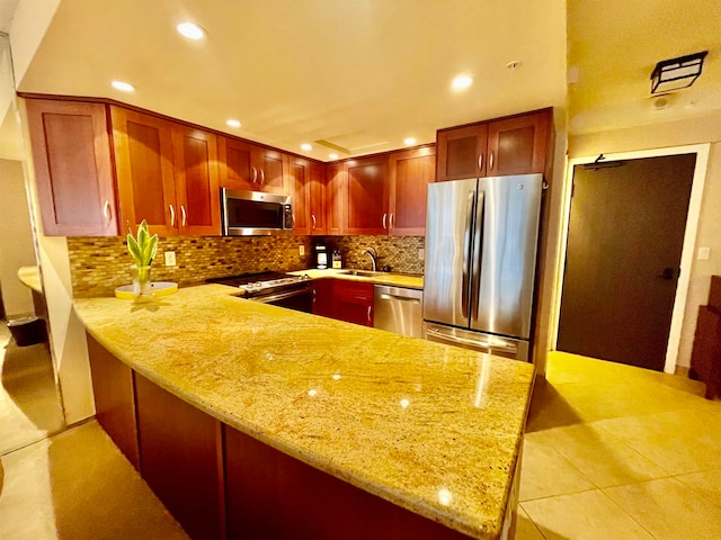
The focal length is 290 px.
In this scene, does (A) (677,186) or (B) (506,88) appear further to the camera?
(A) (677,186)

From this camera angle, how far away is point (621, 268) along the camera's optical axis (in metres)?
2.98

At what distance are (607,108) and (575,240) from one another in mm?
1257

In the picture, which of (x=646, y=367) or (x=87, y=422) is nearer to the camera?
(x=87, y=422)

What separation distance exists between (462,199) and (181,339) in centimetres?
208

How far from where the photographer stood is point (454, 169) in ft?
8.23

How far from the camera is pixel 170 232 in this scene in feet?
7.36

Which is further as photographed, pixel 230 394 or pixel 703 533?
pixel 703 533

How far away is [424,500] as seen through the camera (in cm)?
50

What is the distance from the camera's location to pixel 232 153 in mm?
2625

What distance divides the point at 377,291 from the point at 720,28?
2.75 meters

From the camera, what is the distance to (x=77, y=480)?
168 cm

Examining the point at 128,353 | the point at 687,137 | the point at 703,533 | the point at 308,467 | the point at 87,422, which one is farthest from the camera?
the point at 687,137

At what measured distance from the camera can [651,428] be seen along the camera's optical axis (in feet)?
6.84

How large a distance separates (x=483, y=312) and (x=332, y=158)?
92.5 inches

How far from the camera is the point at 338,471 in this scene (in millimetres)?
581

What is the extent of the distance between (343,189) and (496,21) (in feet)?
7.91

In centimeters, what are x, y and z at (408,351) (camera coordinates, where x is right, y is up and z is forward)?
(19, -32, 115)

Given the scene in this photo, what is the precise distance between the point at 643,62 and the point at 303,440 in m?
2.95

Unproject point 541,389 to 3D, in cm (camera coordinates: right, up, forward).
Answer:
(159, -106, 257)

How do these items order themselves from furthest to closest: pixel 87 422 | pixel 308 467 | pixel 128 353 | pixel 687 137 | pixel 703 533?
pixel 687 137 > pixel 87 422 > pixel 703 533 > pixel 128 353 > pixel 308 467

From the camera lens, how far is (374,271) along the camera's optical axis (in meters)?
3.63

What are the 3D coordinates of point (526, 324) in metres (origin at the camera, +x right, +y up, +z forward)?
(1.22, -0.40, 2.15)
